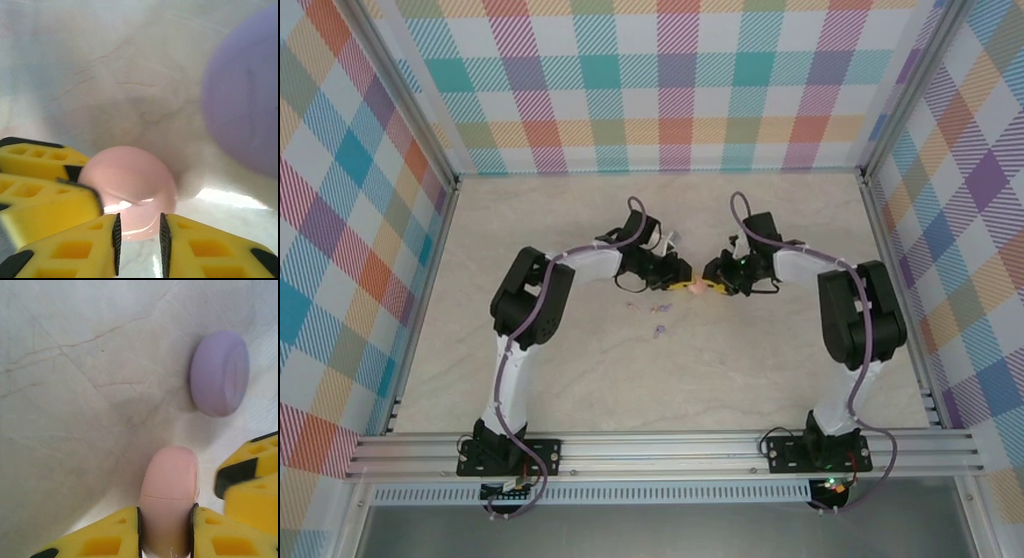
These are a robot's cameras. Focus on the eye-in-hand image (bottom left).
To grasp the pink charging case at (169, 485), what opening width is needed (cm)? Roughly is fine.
2
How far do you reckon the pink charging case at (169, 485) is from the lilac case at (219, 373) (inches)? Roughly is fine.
3
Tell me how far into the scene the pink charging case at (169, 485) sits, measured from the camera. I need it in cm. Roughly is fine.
9
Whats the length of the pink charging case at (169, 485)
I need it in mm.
42
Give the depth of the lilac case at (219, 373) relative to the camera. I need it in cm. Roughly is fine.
12
